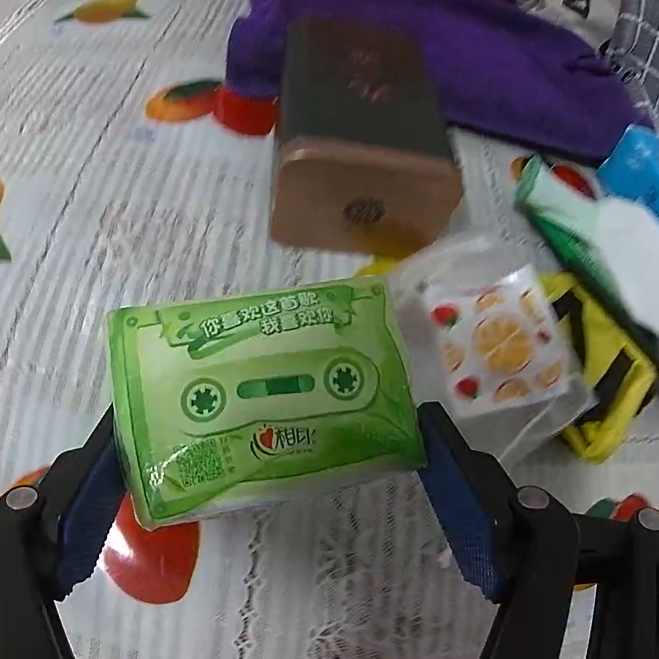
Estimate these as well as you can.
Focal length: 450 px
1. Moving the green tissue pack toward the purple towel at (512, 76): up or down, as seen in the picture?
Up.
2. Compared with 10 cm, is the green tissue pack narrower? (yes/no)
Yes.
3. Answer farther or closer: relative to the camera, which way must the green tissue pack move to reach the purple towel at (512, 76)?
Farther.
